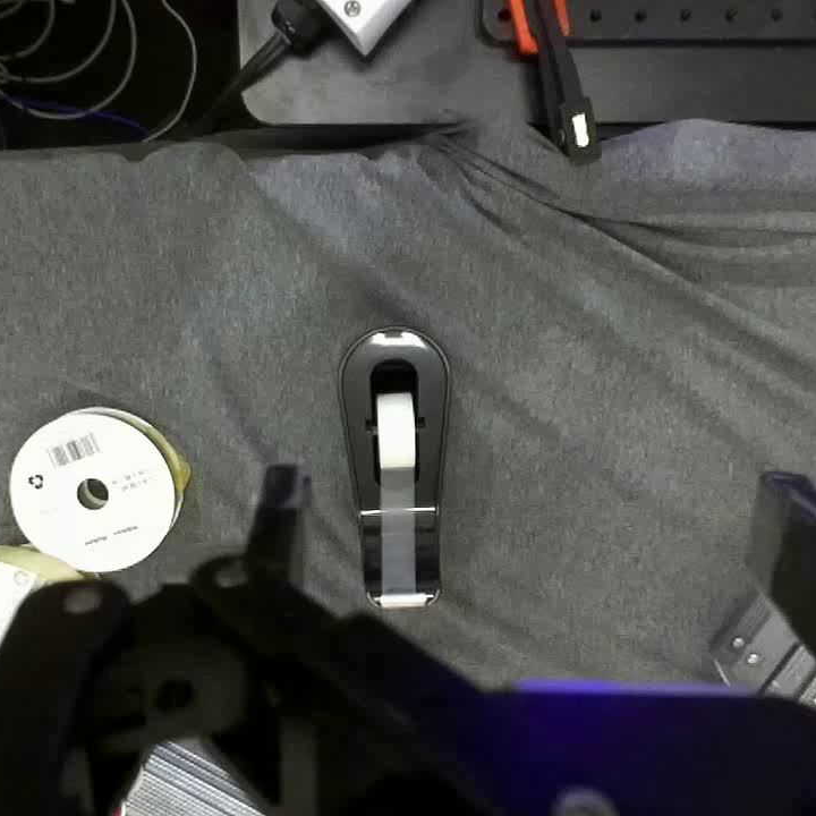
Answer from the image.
How far from the camera would you say the glossy black tape dispenser at column 432, row 466 is? 472 millimetres, roughly.
I'm curious how wide the glossy black tape dispenser at column 432, row 466 is. About 54 millimetres, judging by the image.
length the glossy black tape dispenser at column 432, row 466 please 158 millimetres end to end.
